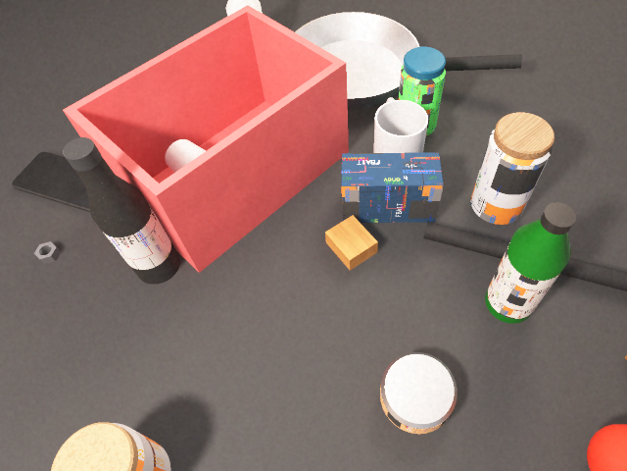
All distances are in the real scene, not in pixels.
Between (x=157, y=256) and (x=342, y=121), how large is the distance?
320 millimetres

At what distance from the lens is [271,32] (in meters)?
0.706

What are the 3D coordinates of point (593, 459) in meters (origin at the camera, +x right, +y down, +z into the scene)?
(0.284, 0.228, 0.476)

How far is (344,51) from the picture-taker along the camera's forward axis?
3.014ft

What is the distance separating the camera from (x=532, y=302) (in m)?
0.552

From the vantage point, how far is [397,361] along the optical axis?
1.814ft

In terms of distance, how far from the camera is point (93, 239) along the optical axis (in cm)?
72.5

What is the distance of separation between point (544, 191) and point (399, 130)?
238 millimetres

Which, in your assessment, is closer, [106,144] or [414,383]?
[414,383]

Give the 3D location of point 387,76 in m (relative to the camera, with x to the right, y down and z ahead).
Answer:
(0.134, -0.287, 0.872)

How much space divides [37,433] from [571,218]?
625mm

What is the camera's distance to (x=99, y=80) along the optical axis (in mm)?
923

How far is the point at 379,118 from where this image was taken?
0.710 m

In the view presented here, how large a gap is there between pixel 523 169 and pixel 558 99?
328 millimetres

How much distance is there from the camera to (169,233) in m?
0.640

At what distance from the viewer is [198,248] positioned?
648mm

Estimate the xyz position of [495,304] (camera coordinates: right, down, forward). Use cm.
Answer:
(22.6, 8.6, 59.2)

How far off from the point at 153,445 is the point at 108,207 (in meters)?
0.255

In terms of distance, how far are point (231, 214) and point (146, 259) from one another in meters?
0.119
